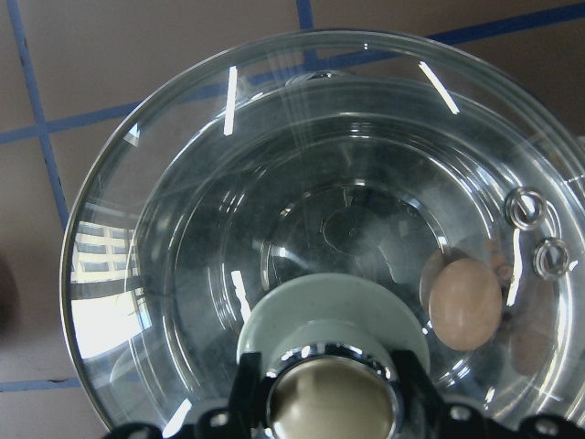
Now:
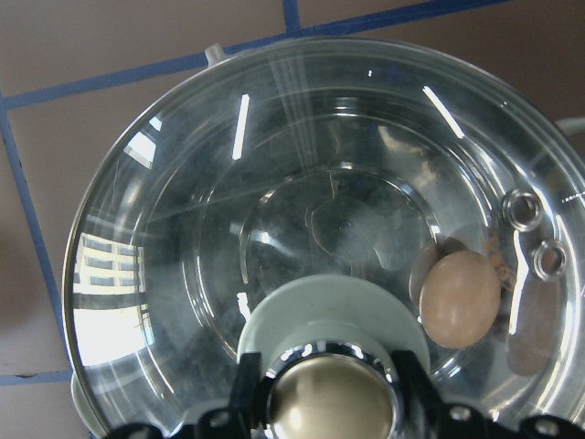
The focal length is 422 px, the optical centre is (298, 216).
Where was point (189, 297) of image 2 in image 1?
[213, 300]
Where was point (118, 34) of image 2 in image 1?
[152, 65]
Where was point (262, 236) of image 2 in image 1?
[281, 249]
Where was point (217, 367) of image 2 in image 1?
hidden
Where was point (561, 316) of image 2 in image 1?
[557, 320]
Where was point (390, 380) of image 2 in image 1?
moved
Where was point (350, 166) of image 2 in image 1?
[363, 183]
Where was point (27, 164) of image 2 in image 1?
[66, 182]
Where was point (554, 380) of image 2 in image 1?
[552, 378]
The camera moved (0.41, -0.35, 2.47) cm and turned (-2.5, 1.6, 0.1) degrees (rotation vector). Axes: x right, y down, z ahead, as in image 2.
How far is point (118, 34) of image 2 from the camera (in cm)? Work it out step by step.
Same point in image 1: (152, 65)
Lens distortion: small
Without the rotation = (152, 65) rotated by (2.5, -1.6, -0.1) degrees = (136, 42)
Parallax in x = 136 - 118 = 18 px
Pixels from centre = 136 - 298 = -162 px
Depth = (focal length × move right - pixels from centre × move ahead) / parallax = (422 × 0.41 - (-162) × 2.47) / 18 = (173.02 - (-400.14)) / 18 = 573.16 / 18 = 31.8 cm
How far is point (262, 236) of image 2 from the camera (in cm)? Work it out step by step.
Same point in image 1: (281, 249)
Lens distortion: small
Without the rotation = (281, 249) rotated by (2.5, -1.6, -0.1) degrees = (269, 231)
Parallax in x = 269 - 262 = 7 px, too small to triangulate
Estimated depth ≈ 29.2 cm
